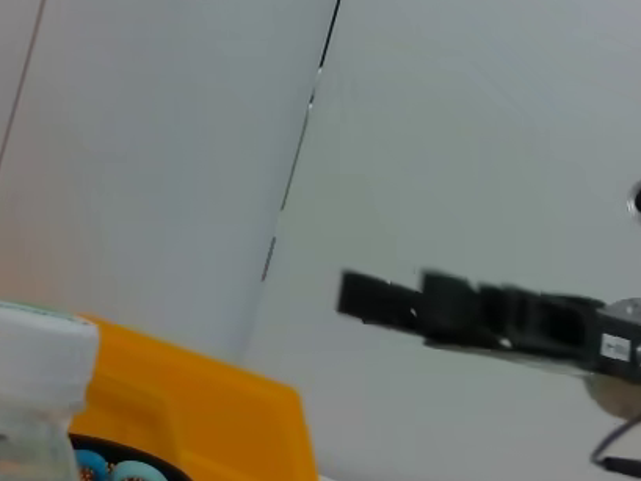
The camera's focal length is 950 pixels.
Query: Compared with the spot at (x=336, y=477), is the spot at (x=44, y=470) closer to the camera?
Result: yes
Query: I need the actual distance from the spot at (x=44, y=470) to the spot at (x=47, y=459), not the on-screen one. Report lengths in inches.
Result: 0.1
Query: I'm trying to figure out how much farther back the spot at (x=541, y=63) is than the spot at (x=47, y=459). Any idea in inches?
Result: 26.2
